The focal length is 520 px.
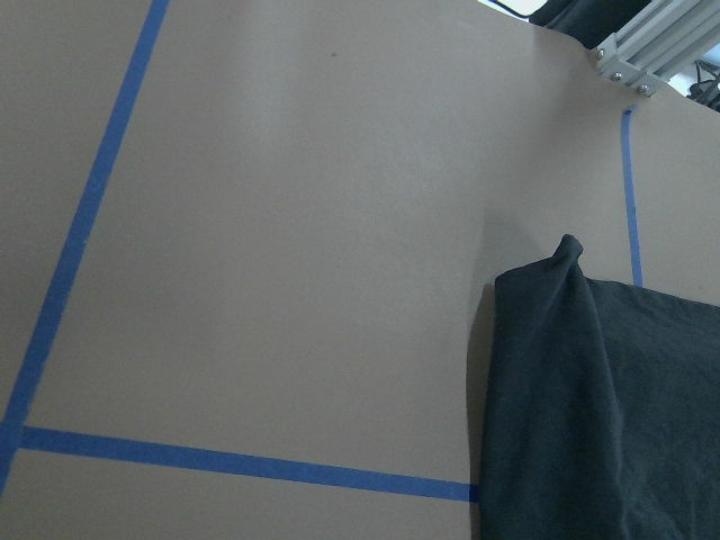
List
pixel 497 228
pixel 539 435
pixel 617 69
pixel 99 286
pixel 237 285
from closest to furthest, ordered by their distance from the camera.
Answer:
pixel 99 286 → pixel 237 285 → pixel 539 435 → pixel 497 228 → pixel 617 69

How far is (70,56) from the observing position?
309 mm

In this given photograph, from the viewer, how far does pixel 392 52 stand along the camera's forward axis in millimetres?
404

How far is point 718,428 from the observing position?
0.402 metres

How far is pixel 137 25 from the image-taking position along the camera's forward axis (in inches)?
13.05

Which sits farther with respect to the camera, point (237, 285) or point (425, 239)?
point (425, 239)

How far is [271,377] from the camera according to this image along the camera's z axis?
292mm

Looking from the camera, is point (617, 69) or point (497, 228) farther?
point (617, 69)

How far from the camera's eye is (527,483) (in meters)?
0.319

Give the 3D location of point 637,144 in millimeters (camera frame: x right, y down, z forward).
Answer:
(253, -118, 478)

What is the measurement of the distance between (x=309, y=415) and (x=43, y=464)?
0.425 feet

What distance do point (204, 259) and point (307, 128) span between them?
4.63 inches

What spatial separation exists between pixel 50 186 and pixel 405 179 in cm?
21.8

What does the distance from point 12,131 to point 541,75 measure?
0.402 metres

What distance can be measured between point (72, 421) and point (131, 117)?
0.572 feet

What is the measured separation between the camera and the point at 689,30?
0.429m

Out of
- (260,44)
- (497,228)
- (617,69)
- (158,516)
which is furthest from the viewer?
(617,69)

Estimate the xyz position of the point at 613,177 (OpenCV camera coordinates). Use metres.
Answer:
(0.219, -0.083, 0.453)

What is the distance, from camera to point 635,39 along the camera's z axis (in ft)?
1.470

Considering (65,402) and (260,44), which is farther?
(260,44)

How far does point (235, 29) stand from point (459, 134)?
0.583 ft

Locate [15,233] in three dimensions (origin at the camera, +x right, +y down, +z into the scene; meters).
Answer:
(-0.178, -0.020, 0.268)

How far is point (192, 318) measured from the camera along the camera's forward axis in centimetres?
28.7
